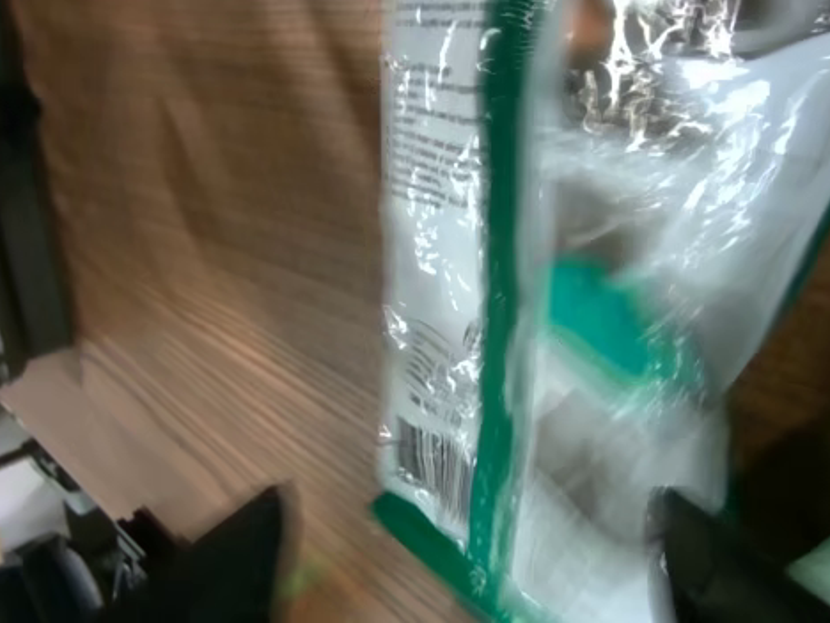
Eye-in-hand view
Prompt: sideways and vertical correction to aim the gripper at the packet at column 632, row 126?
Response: right by 3.7 cm / up by 5.3 cm

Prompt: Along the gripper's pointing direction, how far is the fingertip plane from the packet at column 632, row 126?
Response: 6.6 cm

